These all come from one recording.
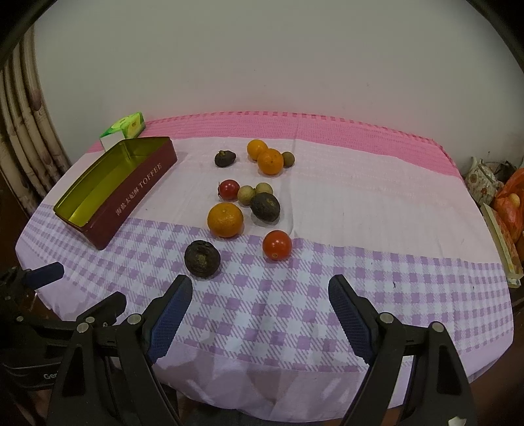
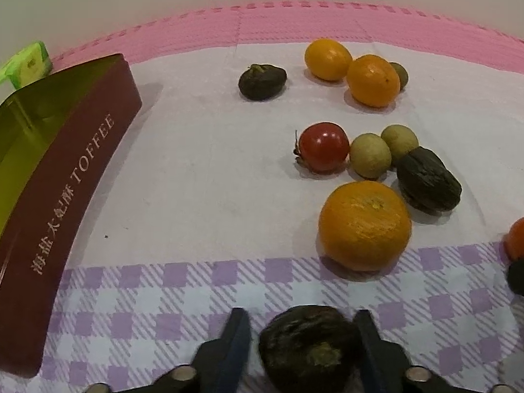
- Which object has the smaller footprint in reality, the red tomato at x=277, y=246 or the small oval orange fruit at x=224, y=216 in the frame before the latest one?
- The red tomato.
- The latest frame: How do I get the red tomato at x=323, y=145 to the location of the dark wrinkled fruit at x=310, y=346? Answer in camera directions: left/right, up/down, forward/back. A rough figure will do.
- Left 0 inches; down 3 inches; back 2 inches.
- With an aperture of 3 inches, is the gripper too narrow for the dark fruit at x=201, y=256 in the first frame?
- No.
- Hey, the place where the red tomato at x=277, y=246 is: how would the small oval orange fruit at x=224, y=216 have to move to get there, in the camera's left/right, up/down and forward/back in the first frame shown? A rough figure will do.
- Right 2 inches; down 1 inch; back 1 inch.
